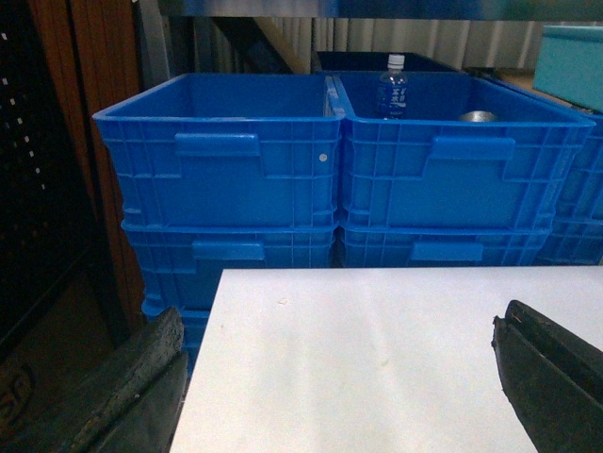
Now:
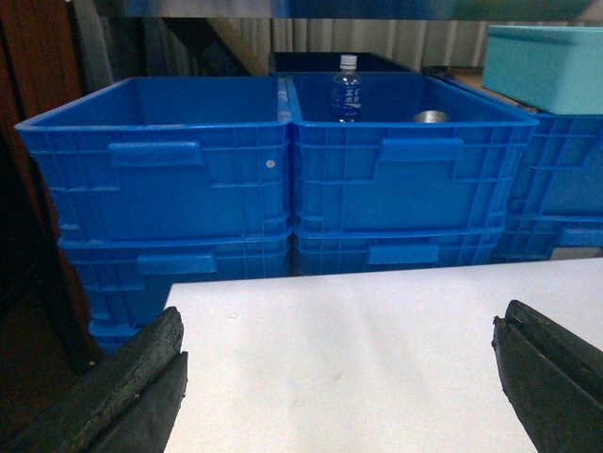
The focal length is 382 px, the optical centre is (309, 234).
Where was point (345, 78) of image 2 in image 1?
[392, 78]
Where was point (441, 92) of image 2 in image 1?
[489, 92]
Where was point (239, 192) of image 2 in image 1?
[292, 184]
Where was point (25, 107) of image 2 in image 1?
[88, 99]
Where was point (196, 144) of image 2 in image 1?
[255, 137]
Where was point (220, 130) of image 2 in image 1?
[278, 124]
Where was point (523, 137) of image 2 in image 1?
[577, 138]
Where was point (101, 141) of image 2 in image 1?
[167, 131]
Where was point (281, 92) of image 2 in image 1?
[330, 90]
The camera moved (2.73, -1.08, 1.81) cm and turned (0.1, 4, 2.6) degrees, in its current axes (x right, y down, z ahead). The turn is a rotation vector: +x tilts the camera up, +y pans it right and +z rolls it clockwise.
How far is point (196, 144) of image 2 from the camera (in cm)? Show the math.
Same point in image 1: (255, 137)
Lens distortion: small
Corrected for the turn = (255, 137) rotated by (-0.1, -4, -2.6) degrees = (223, 140)
Parallax in x = 223 - 196 = 27 px
Pixels from centre = 223 - 309 = -86 px
Depth = (focal length * move right - pixels from centre * move ahead) / parallax = (382 * 2.73 - (-86) * 1.81) / 27 = (1042.86 - (-155.66)) / 27 = 1198.52 / 27 = 44.4 cm
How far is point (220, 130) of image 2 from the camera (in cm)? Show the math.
Same point in image 1: (278, 124)
Lens distortion: small
Corrected for the turn = (278, 124) rotated by (-0.1, -4, -2.6) degrees = (246, 126)
Parallax in x = 246 - 220 = 26 px
Pixels from centre = 246 - 309 = -63 px
Depth = (focal length * move right - pixels from centre * move ahead) / parallax = (382 * 2.73 - (-63) * 1.81) / 26 = (1042.86 - (-114.03)) / 26 = 1156.89 / 26 = 44.5 cm
